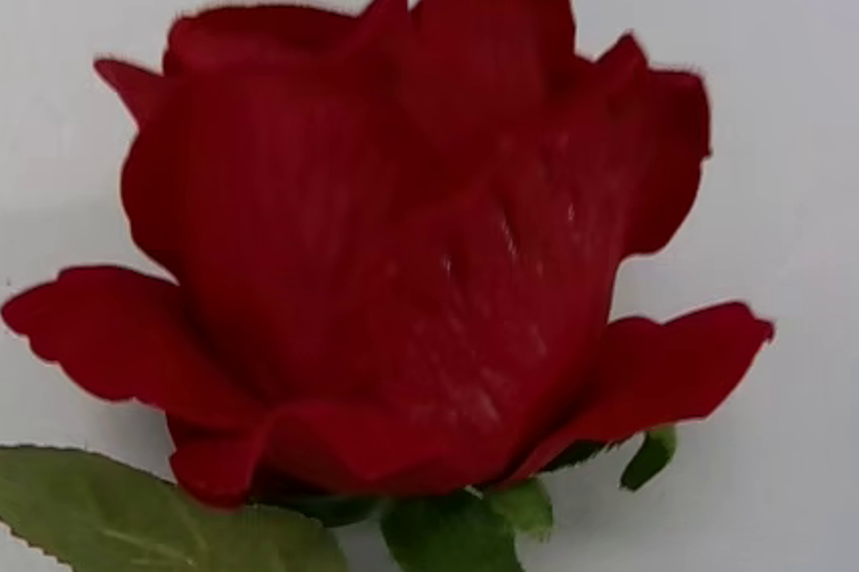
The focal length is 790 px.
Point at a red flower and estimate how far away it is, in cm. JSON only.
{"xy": [434, 246], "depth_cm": 8.2}
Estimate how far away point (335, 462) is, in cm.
8.5
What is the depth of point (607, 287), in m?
0.093
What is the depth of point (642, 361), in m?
0.102
